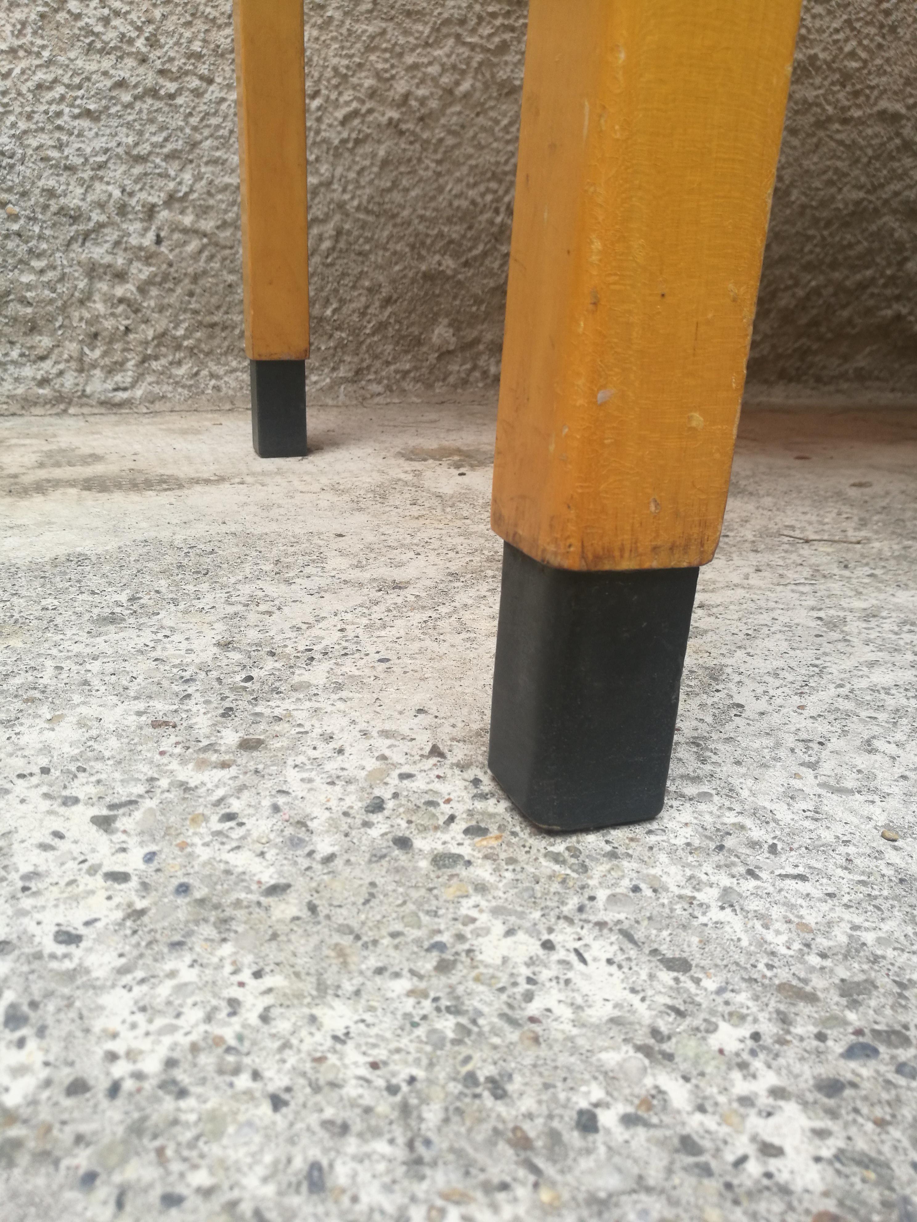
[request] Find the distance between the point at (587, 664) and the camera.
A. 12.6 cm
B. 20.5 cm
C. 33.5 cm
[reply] B.
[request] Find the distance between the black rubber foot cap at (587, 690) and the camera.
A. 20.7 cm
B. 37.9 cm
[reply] A.
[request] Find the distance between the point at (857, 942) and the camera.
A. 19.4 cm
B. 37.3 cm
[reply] A.
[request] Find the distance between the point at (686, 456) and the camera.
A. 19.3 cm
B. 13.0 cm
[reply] A.
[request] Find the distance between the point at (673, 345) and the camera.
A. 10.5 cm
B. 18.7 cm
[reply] B.
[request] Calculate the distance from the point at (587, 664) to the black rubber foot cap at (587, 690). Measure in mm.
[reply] 5 mm
